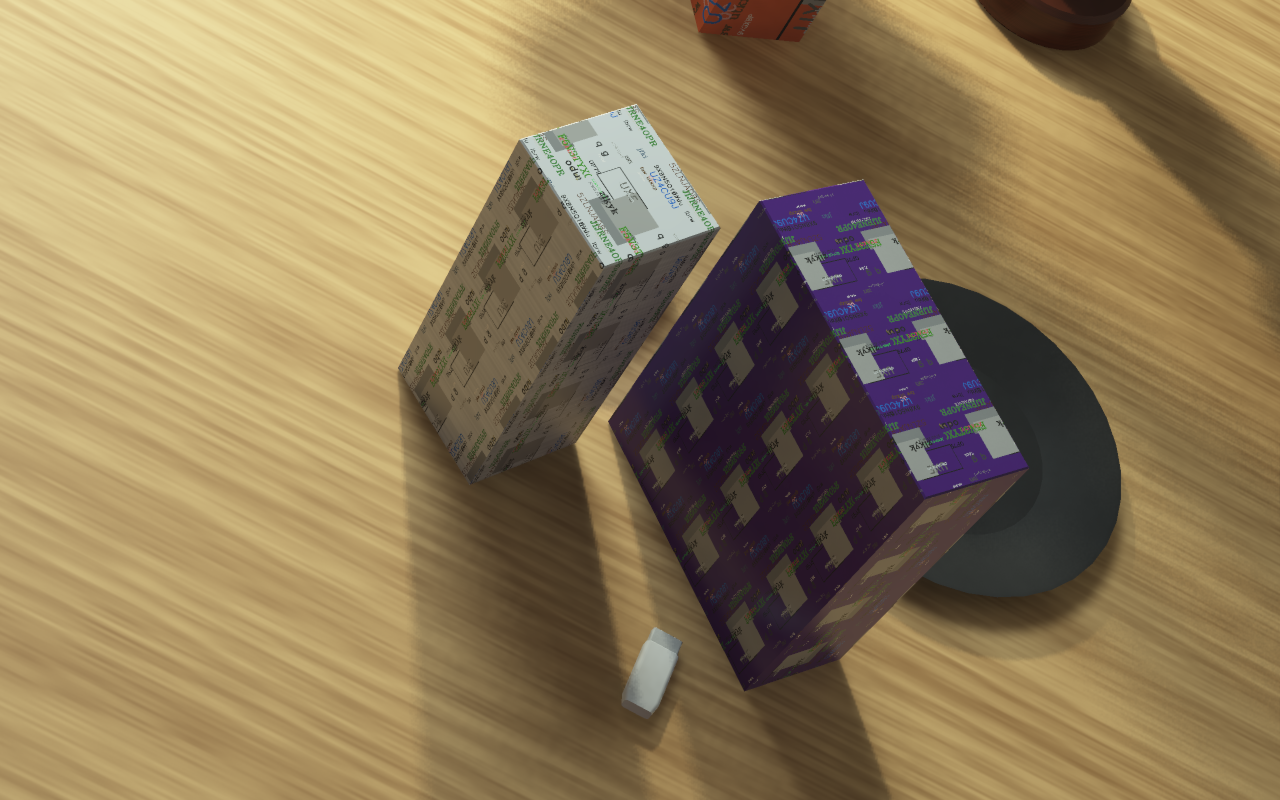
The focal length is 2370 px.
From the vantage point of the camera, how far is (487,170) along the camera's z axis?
1.35 m

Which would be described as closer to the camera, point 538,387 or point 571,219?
point 571,219

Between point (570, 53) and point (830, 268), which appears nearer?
point (830, 268)

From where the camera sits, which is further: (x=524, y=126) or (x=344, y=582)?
(x=524, y=126)

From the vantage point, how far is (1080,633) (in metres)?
1.34

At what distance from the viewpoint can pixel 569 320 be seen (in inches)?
43.89

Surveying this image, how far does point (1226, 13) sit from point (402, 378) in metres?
0.73

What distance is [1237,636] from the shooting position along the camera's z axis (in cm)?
137.8

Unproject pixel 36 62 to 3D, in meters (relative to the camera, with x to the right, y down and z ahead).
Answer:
(-0.326, -0.182, 1.279)

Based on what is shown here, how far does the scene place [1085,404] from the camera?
1410 millimetres

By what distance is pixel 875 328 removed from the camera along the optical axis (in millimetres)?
1113

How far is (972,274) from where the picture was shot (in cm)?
145.3

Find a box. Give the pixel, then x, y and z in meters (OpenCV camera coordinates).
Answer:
(555, 290), at (-0.040, -0.052, 1.116)

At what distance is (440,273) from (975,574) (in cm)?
33.9

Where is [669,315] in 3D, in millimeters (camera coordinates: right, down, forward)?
(17, -48, 1348)

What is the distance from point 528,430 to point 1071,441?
360mm

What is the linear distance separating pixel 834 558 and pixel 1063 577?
0.793 feet

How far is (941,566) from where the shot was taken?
4.289 feet
